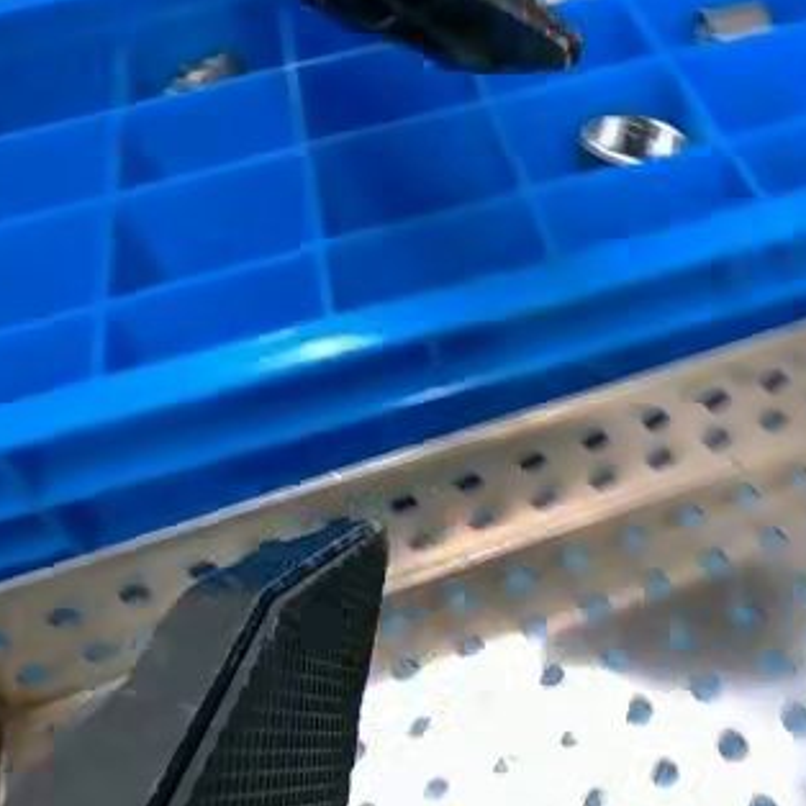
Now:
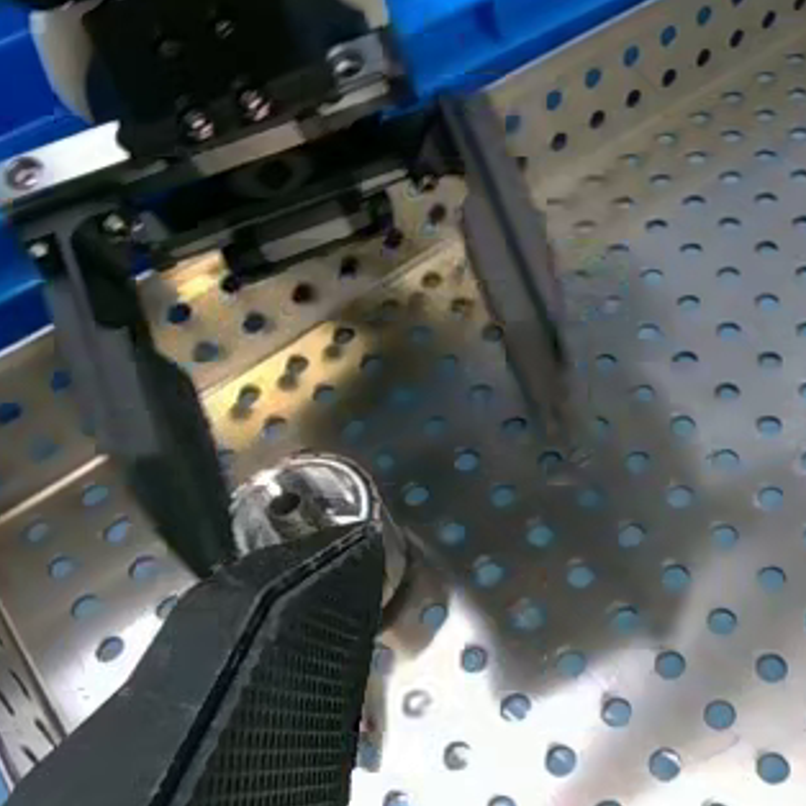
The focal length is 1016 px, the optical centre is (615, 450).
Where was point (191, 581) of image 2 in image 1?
out of view
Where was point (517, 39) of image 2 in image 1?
[756, 298]
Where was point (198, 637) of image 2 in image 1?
on the gripper
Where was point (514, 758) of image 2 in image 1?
out of view
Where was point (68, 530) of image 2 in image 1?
hidden
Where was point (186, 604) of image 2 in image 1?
on the gripper
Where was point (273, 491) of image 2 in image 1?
out of view
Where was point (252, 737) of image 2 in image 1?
on the gripper
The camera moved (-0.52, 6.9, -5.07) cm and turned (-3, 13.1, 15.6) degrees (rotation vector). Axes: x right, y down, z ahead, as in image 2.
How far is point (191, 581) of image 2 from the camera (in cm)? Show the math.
Same point in image 1: out of view, so can't triangulate
Depth by eye ≈ 23.3 cm
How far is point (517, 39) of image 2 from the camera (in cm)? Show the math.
Same point in image 1: (756, 298)
Lens distortion: small
Without the rotation = (756, 298) rotated by (3, -13.1, -15.6) degrees = (472, 243)
Shift in y = 243 − 39 = 204 px
Pixels from centre = 243 − 450 = -207 px
Depth = (focal length × move down − pixels from centre × move ahead) / shift = (1016 × 6.9 − (-207) × (-5.07)) / 204 = (7010.4 − 1049.49) / 204 = 5960.91 / 204 = 29.2 cm
